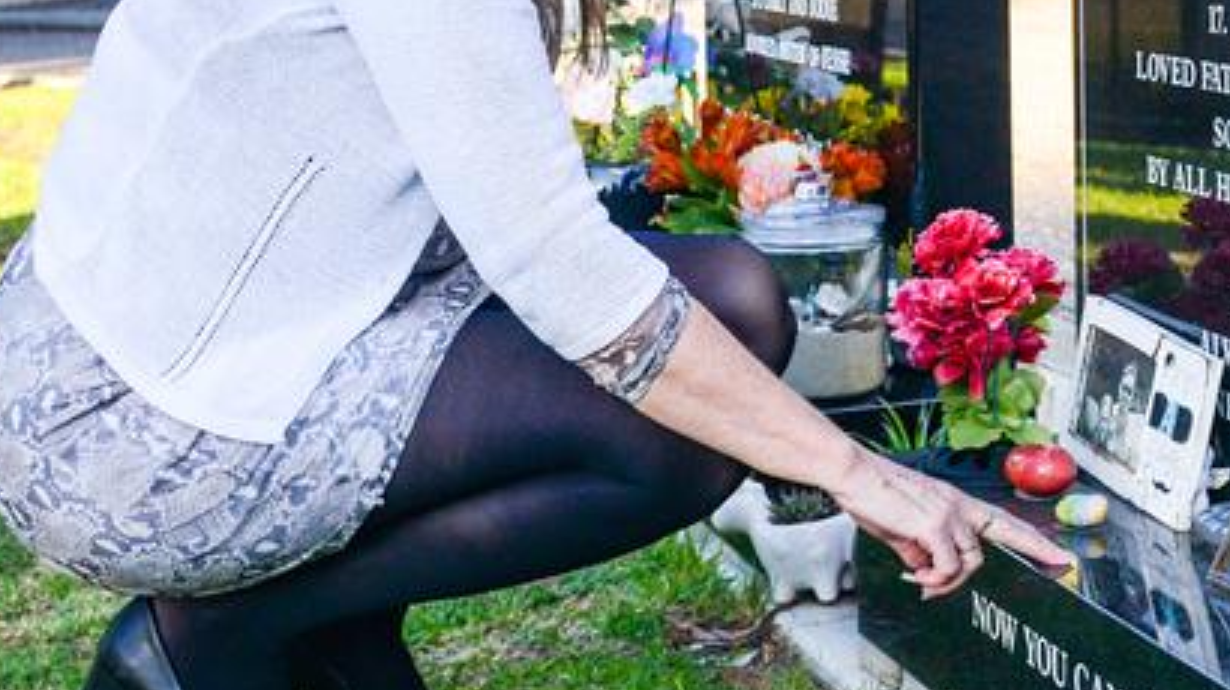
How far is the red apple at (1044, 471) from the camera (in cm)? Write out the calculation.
Edges: (1002, 471), (1077, 471)
Real size ≈ 10.7 cm
Apparent size = 1077 - 1002 = 75 px
Focal length ≈ 2230 px
Depth = focal length × real size / apparent size = 2230 × 10.7 / 75 = 318.1 cm
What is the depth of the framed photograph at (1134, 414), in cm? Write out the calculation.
Edges: (1089, 296), (1184, 531)
Real size ≈ 36.5 cm
Apparent size = √((1184 - 1089)² + (531 - 296)²) = 253 px
Depth = focal length × real size / apparent size = 2230 × 36.5 / 253 = 321.7 cm
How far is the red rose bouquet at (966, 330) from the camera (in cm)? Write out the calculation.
Edges: (974, 209), (974, 452)
Real size ≈ 35.8 cm
Apparent size = 452 - 209 = 243 px
Depth = focal length × real size / apparent size = 2230 × 35.8 / 243 = 328.5 cm
